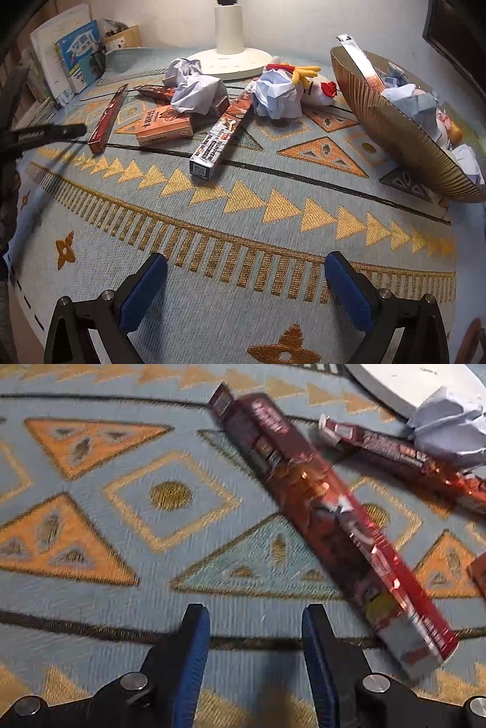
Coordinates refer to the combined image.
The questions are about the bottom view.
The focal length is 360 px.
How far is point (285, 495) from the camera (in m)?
0.16
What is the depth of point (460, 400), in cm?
17.8
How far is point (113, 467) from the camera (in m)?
0.16
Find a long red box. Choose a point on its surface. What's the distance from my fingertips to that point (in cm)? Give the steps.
Where the fingertips would meet: pixel (252, 615), depth ~ 13.1 cm
Long red box: pixel (328, 518), depth ~ 14.8 cm
Ahead = object depth - fingertip depth = 14.8 - 13.1 = 1.7 cm
Right of the fingertips ~ 3.2 cm
Down from the fingertips ~ -3.6 cm
Straight-line distance = sqrt(ahead**2 + right**2 + down**2) = sqrt(1.7**2 + 3.2**2 + (-3.6)**2) = 5.1 cm
